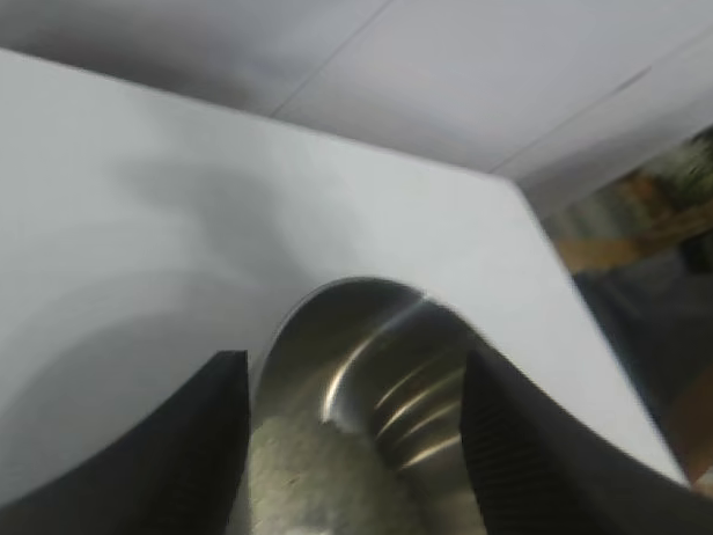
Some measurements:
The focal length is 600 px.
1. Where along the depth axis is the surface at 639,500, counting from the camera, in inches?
2.7 in
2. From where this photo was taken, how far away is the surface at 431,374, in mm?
353 mm
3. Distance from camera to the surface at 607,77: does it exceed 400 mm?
yes
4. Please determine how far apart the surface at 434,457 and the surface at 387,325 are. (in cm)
8.4 cm
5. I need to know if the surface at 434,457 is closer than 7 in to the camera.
no
